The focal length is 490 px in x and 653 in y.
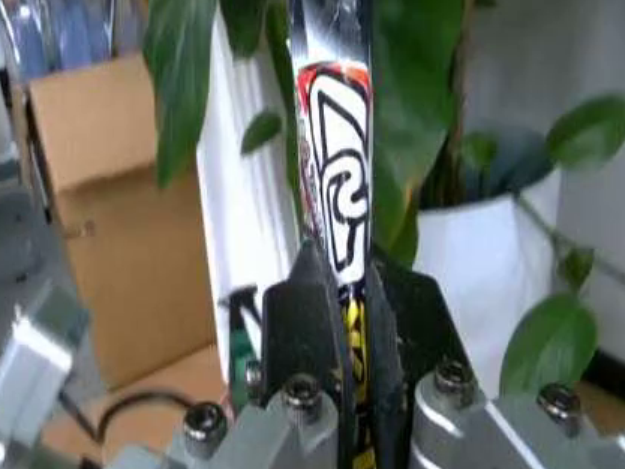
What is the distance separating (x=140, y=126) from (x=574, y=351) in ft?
2.843

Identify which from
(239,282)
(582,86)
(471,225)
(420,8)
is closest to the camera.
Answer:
(420,8)

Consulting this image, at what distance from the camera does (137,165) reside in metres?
1.005

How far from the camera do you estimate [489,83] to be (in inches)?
39.70

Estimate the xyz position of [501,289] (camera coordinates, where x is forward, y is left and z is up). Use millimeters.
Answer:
(601, -231, -52)

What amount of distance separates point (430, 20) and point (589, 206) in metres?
0.642

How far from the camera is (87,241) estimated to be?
104.0 centimetres

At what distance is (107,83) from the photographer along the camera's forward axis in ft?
3.258

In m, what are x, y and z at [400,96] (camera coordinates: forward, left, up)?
(0.410, -0.073, 0.086)

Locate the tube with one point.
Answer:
[334, 186]

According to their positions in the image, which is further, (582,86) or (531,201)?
(582,86)

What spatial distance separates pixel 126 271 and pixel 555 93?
0.925 meters

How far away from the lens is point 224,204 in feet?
3.316

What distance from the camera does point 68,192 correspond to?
1.000 m

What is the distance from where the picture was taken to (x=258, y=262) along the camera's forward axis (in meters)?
1.009

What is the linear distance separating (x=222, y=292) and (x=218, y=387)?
0.620 feet

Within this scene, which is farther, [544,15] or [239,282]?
[239,282]

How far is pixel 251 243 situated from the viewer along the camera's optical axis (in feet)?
3.305
